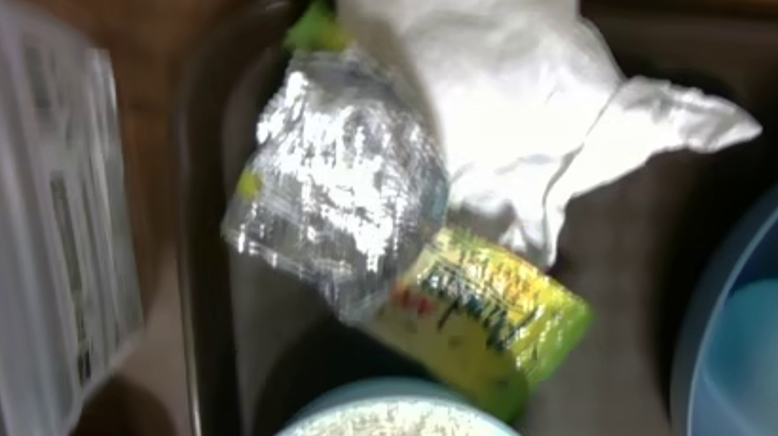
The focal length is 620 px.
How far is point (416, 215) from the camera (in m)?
0.21
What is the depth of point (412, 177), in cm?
19.4
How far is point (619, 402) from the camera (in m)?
0.26
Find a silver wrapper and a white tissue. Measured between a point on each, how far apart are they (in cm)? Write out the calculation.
Silver wrapper: pixel (336, 218), depth ≈ 20.6 cm
White tissue: pixel (547, 126), depth ≈ 21.0 cm
Difference across the image ≈ 7.8 cm
Depth difference = 21.0 − 20.6 = 0.4 cm
Total distance = √(difference across the image² + depth difference²) = √(7.8² + 0.4²) = 7.8 cm
